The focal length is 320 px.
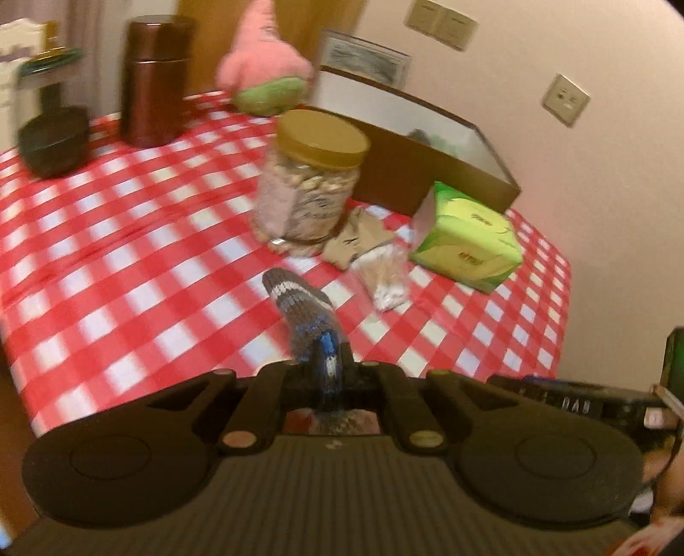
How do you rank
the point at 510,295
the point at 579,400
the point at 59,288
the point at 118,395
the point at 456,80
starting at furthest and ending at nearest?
the point at 456,80 > the point at 510,295 > the point at 59,288 > the point at 118,395 > the point at 579,400

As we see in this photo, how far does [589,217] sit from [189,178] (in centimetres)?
77.5

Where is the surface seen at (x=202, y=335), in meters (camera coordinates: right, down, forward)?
(-0.114, 0.057, 0.260)

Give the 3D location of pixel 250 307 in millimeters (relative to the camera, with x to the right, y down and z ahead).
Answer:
(-79, 35, 296)

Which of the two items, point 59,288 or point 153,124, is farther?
point 153,124

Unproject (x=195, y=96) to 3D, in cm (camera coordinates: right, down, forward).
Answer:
(-27.5, -34.7, 52.6)

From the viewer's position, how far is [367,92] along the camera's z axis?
54.6 cm

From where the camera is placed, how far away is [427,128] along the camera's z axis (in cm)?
58.8

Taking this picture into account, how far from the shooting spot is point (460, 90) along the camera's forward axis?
616mm

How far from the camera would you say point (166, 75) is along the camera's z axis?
330 millimetres

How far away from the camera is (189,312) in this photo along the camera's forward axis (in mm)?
268

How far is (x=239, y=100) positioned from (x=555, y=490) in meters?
0.61

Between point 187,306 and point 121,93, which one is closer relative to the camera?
point 187,306

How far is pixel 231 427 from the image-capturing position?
0.06m

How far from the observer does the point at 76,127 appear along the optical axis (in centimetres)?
28.3

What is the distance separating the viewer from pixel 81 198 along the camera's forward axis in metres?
0.30

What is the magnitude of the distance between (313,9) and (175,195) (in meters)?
0.58

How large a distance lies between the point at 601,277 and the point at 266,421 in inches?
31.91

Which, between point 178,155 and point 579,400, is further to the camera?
point 178,155

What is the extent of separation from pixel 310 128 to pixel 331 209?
0.279 ft

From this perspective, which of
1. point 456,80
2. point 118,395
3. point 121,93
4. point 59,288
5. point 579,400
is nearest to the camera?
point 579,400

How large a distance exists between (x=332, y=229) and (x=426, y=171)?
16.4 centimetres

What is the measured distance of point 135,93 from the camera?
32.7 centimetres
